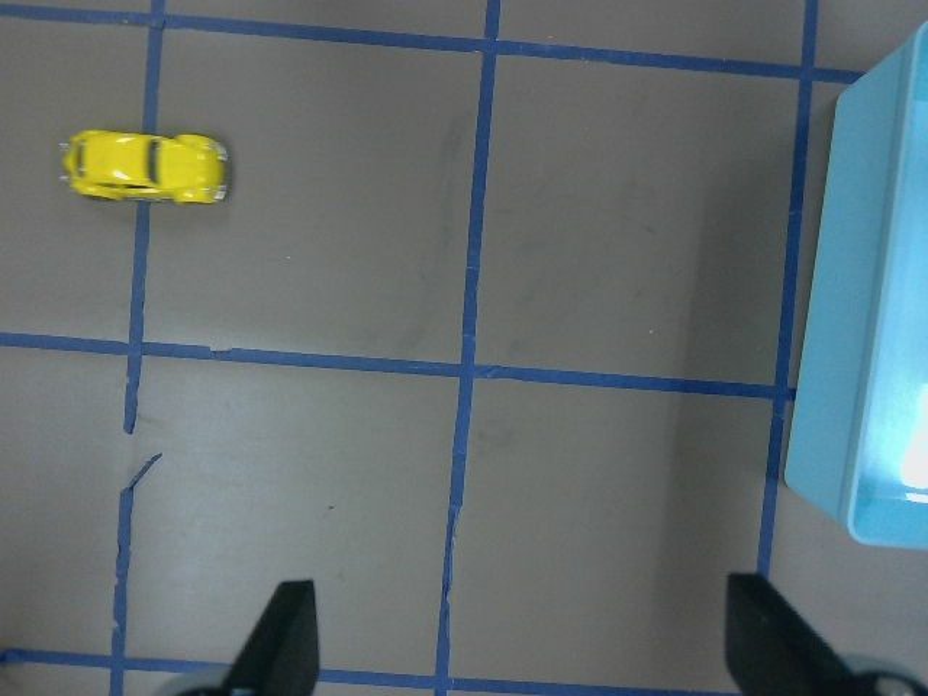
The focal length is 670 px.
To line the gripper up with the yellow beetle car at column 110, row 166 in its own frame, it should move 26cm left and 15cm up.
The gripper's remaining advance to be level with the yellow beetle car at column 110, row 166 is 33cm.
